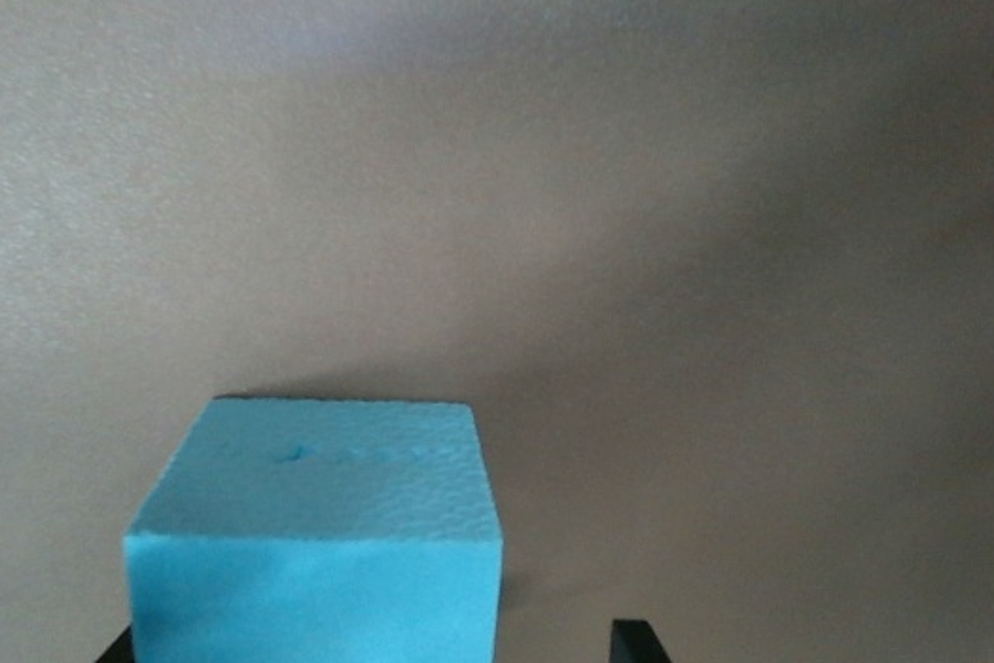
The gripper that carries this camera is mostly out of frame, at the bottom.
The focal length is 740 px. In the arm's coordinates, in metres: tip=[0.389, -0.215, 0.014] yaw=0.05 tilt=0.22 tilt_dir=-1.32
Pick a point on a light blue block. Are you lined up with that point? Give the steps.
Light blue block: at (315, 540)
Where the gripper would land: (395, 657)
Offset right in the image ~ -0.009 m
Offset up in the image ~ 0.053 m
Image right, in the arm's axes = (cos(yaw), sin(yaw)) = (cos(0.05), sin(0.05)) = (0.999, 0.050)
Image up, in the arm's axes = (-sin(yaw), cos(yaw)) = (-0.050, 0.999)
Move = offset right * image right + offset up * image up = -0.009 * (0.999, 0.050) + 0.053 * (-0.050, 0.999) = (-0.012, 0.052) m
Target = tip + move = (0.389, -0.215) + (-0.012, 0.052) = (0.377, -0.163) m
Distance to move = sqrt((-0.012)**2 + 0.052**2) = 0.053 m
Lined up (within 0.02 m)? 0.053 >= 0.02, so no
